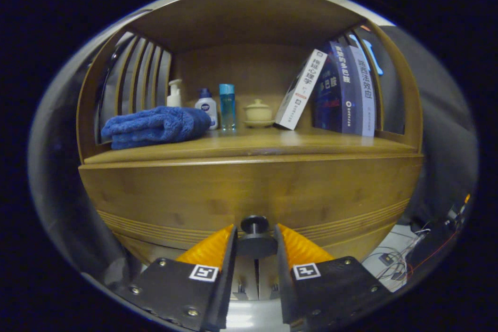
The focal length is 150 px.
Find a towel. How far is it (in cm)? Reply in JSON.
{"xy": [154, 126], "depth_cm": 17.1}
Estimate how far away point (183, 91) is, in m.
0.412
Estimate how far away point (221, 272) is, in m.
0.068
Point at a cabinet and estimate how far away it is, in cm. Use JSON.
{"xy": [253, 190], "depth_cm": 13.3}
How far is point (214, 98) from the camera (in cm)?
43.2
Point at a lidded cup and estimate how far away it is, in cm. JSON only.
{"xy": [258, 111], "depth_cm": 36.3}
